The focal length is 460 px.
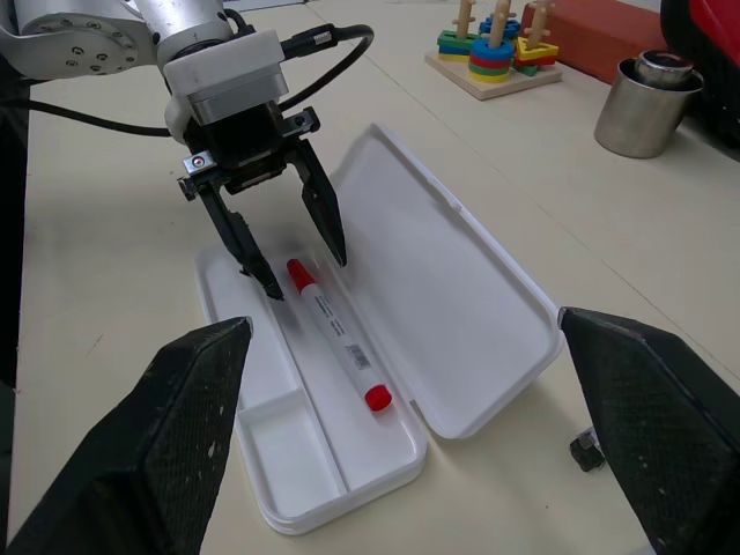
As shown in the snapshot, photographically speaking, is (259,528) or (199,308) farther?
(199,308)

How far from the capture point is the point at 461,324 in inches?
9.01

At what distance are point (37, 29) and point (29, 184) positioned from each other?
18.5cm

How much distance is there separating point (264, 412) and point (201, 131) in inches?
6.15

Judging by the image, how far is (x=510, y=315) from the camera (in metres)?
0.209

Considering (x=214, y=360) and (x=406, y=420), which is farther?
(x=406, y=420)

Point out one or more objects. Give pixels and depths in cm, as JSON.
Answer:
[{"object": "case", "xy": [464, 312], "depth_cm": 22.8}]

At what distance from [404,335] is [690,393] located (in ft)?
0.644

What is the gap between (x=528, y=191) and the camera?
0.395m

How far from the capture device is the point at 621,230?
366 millimetres

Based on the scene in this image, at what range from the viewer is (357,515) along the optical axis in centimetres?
21.6

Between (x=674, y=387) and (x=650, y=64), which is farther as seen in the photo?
(x=650, y=64)

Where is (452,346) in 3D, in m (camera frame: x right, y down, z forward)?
(0.044, 0.034, 0.232)

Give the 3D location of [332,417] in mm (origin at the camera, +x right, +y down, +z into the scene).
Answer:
(-18, 74, 245)

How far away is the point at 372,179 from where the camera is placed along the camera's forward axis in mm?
291

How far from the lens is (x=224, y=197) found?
1.210 feet

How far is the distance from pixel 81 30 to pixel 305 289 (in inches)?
7.63

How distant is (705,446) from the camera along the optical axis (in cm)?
5.9
